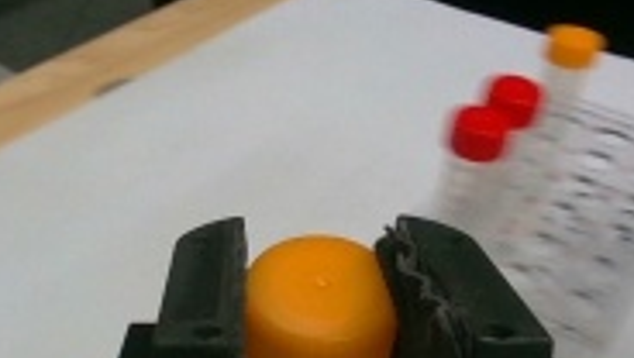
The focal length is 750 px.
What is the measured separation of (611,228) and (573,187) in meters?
0.028

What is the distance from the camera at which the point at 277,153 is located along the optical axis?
0.459 m

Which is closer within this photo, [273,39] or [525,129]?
[525,129]

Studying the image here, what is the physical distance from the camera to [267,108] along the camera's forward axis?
0.500 metres

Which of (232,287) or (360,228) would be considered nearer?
(232,287)

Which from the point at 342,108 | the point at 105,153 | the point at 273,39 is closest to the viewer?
the point at 105,153

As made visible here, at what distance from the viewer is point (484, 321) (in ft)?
0.253

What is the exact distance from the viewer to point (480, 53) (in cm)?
58.3

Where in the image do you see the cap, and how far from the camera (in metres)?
[318,314], 0.091 metres

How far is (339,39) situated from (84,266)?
0.300 m

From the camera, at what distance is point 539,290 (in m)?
0.275

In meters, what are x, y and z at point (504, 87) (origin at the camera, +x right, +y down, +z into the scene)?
(0.065, -0.031, 0.273)

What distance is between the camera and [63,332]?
0.329 metres

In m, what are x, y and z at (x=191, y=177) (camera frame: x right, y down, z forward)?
(-0.074, -0.001, 0.433)

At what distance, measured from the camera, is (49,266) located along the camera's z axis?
363mm

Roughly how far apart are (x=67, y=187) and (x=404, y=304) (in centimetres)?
35.8

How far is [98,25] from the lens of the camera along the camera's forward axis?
1972 mm

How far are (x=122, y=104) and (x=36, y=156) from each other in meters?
0.076
